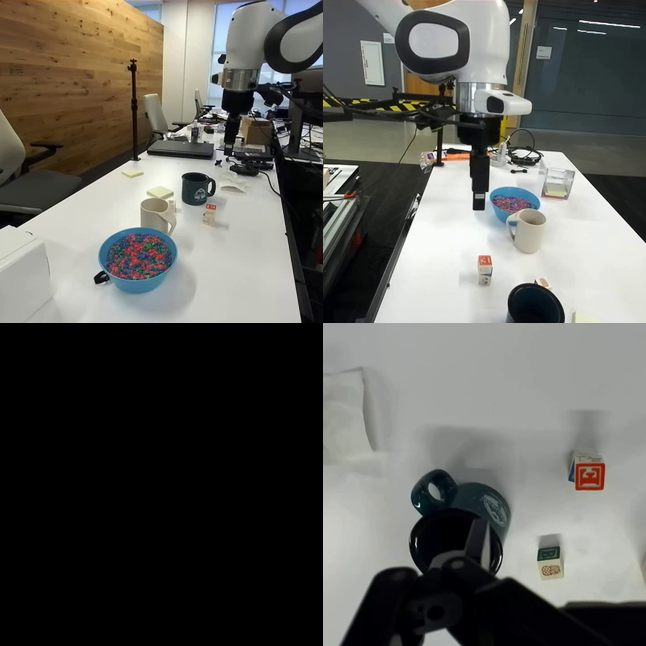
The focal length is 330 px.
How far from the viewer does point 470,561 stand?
0.387 ft

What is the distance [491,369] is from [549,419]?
0.086 meters

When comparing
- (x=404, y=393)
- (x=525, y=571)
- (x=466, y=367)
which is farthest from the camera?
(x=525, y=571)

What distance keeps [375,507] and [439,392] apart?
19.1cm

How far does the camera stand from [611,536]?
0.414 metres

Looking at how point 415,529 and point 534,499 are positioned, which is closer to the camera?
point 415,529

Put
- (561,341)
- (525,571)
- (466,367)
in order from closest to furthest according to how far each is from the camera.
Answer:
1. (561,341)
2. (466,367)
3. (525,571)

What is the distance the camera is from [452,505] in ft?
1.204

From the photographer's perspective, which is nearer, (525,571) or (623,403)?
(623,403)

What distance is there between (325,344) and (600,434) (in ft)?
1.108

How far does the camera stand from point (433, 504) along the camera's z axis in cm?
36.1

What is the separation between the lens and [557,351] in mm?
350

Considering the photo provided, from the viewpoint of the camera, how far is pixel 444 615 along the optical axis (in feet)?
0.385

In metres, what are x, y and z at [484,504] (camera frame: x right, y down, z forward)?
(0.000, 0.023, 0.373)

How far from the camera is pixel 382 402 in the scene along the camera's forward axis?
0.417 m

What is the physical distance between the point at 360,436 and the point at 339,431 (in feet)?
0.091

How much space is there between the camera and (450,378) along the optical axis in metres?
0.387

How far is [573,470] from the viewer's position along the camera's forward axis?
360 millimetres

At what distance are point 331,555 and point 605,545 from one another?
16.08 inches

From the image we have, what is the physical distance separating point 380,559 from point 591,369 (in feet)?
1.300

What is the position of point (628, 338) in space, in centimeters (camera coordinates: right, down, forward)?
(14.9, -15.2, 33.0)

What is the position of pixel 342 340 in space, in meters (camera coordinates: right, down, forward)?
(-0.163, -0.166, 0.400)

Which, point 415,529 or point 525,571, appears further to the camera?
point 525,571
